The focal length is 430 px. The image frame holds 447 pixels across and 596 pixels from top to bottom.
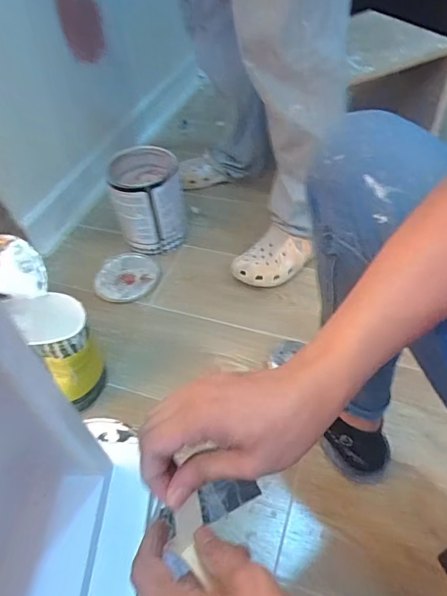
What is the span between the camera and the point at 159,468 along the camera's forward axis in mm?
289

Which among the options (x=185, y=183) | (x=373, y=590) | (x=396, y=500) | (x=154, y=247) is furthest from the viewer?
(x=185, y=183)

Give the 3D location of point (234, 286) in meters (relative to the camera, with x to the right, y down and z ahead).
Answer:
(0.024, -0.026, 0.970)

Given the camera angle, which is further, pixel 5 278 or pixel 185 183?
pixel 185 183

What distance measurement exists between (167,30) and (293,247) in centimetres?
65.4

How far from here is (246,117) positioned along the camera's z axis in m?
1.055

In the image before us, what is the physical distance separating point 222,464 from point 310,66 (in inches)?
27.38

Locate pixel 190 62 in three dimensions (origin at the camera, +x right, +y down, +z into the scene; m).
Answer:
(-0.098, -0.690, 1.269)

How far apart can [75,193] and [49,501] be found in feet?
3.247

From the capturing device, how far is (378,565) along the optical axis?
1.999ft

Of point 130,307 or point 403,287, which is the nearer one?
point 403,287

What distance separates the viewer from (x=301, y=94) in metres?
0.767

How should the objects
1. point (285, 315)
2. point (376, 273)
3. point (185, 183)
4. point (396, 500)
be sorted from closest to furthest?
point (376, 273)
point (396, 500)
point (285, 315)
point (185, 183)

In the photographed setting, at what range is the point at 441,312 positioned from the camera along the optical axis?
1.012ft

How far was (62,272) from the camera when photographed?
1021 millimetres

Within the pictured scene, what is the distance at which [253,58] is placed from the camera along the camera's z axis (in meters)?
0.745

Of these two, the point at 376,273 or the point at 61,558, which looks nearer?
the point at 376,273

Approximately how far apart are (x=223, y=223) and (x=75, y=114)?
26.67 inches

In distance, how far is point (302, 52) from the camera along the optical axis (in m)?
0.726

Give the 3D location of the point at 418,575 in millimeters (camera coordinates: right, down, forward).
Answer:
(269, 382, 598)

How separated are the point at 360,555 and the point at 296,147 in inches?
27.56

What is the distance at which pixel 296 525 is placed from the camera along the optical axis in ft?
2.123

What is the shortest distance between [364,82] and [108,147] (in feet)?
3.075
